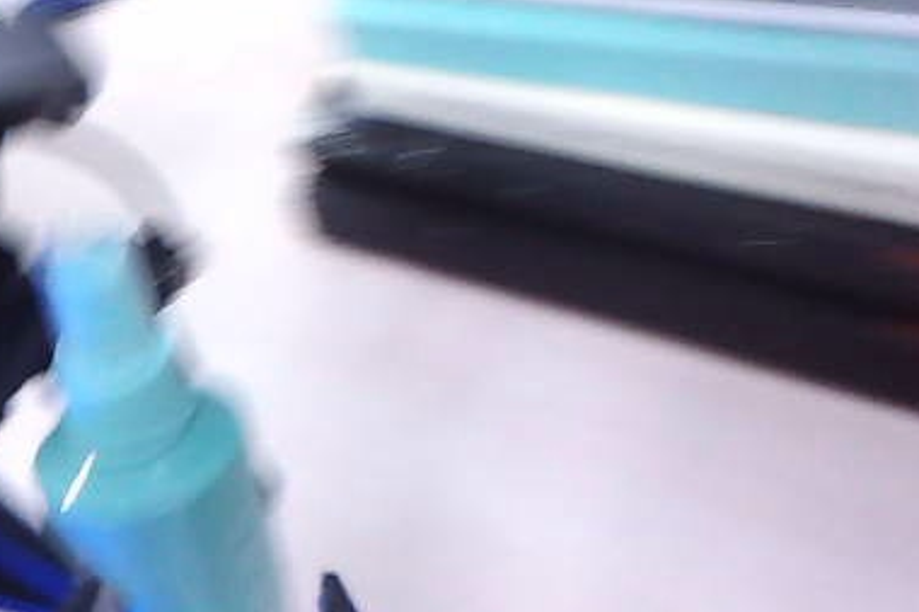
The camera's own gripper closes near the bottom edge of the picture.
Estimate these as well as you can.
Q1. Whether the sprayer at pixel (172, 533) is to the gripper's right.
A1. No.

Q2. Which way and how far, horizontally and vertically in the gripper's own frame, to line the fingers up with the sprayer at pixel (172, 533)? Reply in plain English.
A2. It's 0.024m to the left and 0.100m down in the gripper's frame.

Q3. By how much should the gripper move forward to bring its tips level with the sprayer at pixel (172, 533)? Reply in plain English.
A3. About 0.090m.

